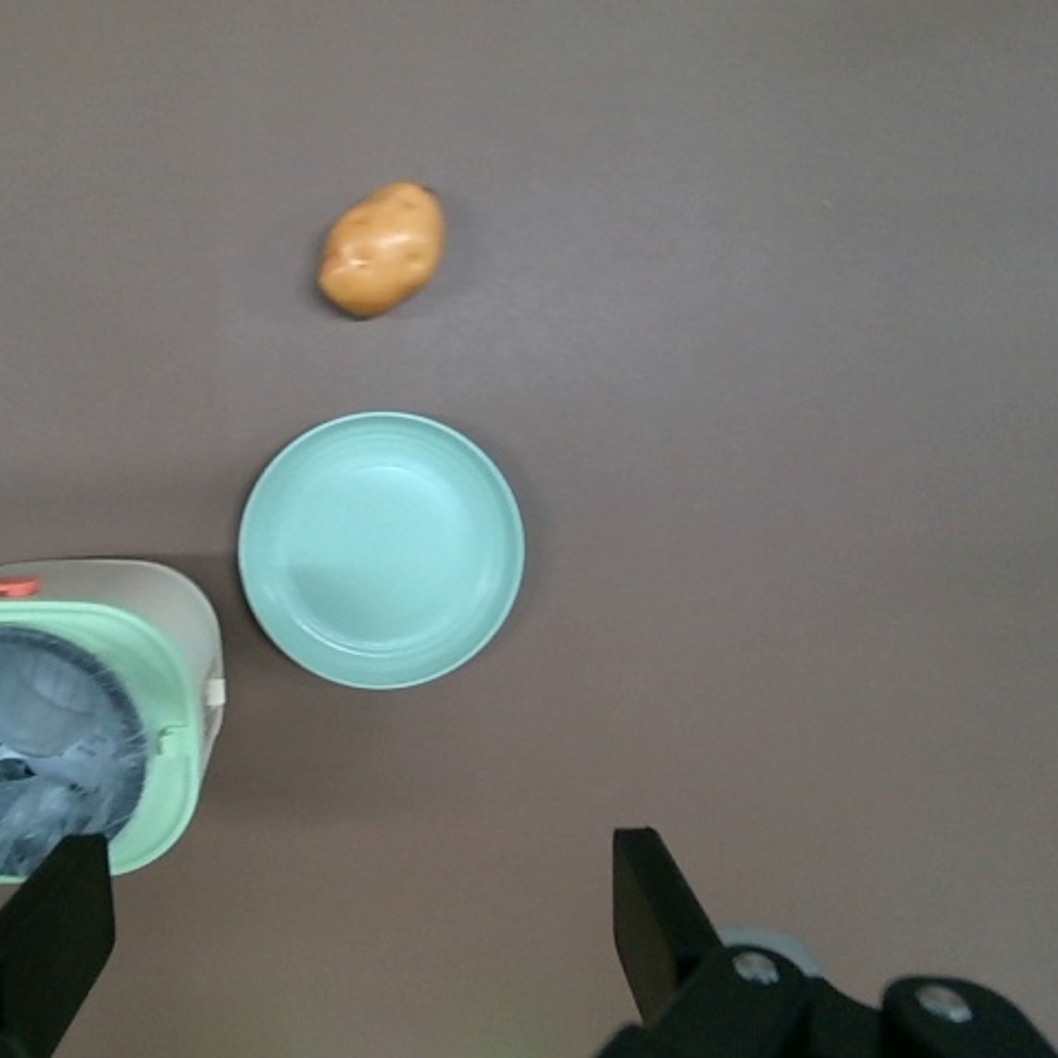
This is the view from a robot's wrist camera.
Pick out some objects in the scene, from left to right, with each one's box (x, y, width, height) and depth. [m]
1. light blue plate: [238, 412, 287, 278]; 0.619 m
2. brown potato: [317, 183, 128, 134]; 0.542 m

